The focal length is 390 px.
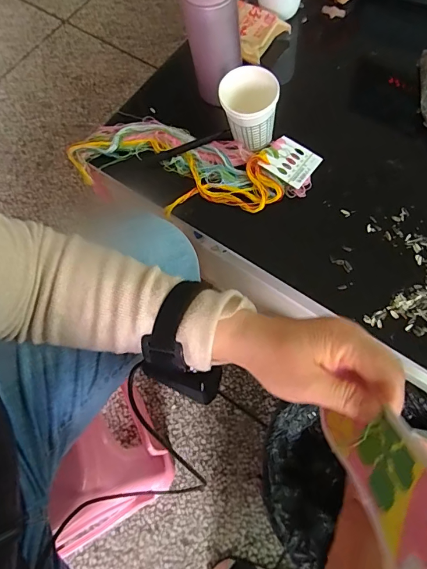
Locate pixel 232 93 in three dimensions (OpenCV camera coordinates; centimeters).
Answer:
(2.5, -23.3, 45.6)

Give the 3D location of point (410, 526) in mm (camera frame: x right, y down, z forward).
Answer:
(108, 131, 212)

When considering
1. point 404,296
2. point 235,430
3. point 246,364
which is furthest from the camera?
point 235,430

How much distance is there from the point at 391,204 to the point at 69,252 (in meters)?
0.380

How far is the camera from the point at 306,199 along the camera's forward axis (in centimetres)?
48.5

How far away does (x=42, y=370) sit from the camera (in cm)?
41.2

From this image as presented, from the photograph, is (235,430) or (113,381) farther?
(235,430)

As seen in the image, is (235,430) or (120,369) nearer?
(120,369)

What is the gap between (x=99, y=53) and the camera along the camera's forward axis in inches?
43.76

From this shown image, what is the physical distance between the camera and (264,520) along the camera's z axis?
2.359 ft

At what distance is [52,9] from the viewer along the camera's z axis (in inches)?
47.07

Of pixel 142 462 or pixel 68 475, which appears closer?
pixel 68 475

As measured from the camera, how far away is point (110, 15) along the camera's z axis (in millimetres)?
1169

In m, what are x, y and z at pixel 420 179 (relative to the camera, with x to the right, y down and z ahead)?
(0.273, -0.138, 0.478)

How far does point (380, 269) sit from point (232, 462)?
48.8 cm

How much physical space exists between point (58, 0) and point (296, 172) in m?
1.192

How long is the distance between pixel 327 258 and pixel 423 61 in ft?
1.107

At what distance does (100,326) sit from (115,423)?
1.791ft

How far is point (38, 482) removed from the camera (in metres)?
0.449

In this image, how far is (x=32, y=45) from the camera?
3.744 feet

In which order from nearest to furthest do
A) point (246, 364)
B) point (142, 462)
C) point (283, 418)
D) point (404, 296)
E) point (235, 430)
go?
point (246, 364) → point (404, 296) → point (283, 418) → point (142, 462) → point (235, 430)

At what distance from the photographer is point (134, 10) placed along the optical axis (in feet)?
3.782

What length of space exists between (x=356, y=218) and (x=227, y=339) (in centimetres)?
27.1
